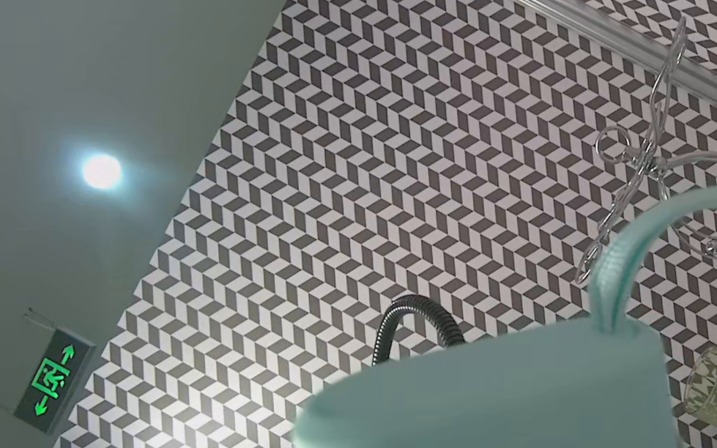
farther of pixel (232, 220) and pixel (511, 268): pixel (232, 220)
depth at pixel (502, 143): 71.5 centimetres
pixel (209, 342) depth estimate: 83.8 centimetres
depth to pixel (422, 22): 76.8 centimetres
range pixel (422, 22) to pixel (502, 143): 21.7 centimetres
